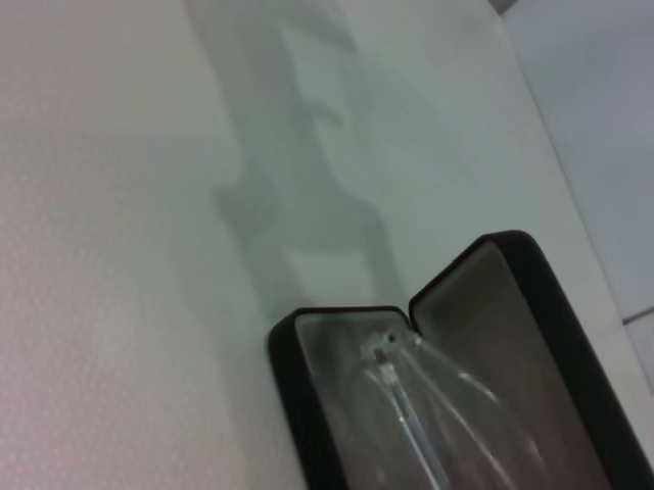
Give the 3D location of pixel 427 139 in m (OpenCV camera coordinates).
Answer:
(0.060, -0.070, 0.400)

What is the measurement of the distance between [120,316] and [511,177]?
35.0 cm

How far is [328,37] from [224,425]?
25.7cm

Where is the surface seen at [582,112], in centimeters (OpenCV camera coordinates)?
(21.6, -11.7, 54.2)

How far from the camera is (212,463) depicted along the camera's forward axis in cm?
18.5

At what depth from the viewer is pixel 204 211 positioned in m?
0.229

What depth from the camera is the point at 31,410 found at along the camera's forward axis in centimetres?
15.7

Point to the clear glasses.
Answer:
(428,408)

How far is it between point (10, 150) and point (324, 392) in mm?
124

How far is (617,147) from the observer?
50.7cm

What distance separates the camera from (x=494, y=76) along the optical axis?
0.561m

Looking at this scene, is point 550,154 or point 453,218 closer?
point 453,218

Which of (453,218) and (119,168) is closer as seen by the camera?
(119,168)

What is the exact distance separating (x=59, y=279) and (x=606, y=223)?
1.418ft

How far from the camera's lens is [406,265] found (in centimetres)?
31.1

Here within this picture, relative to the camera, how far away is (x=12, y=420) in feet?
0.500

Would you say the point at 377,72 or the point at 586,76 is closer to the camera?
the point at 377,72

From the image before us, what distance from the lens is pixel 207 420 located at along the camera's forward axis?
190mm
